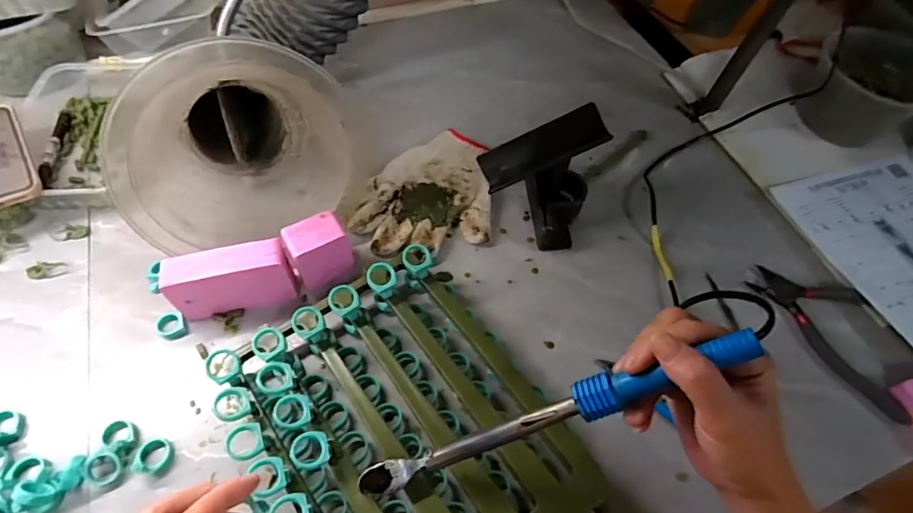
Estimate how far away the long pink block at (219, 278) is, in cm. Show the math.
Opposite edges: (160, 292), (291, 268)
Real size ≈ 12.8 cm
Apparent size = √((291 − 160)² + (292 − 268)²) = 133 px
Focal length ≈ 500 px
Distance = focal length × real size / apparent size = 500 × 12.8 / 133 = 48.1 cm
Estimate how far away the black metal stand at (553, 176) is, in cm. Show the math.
Opposite edges: (489, 193), (612, 135)
Real size ≈ 14.8 cm
Apparent size = √((612 − 489)² + (193 − 135)²) = 136 px
Distance = focal length × real size / apparent size = 500 × 14.8 / 136 = 54.4 cm
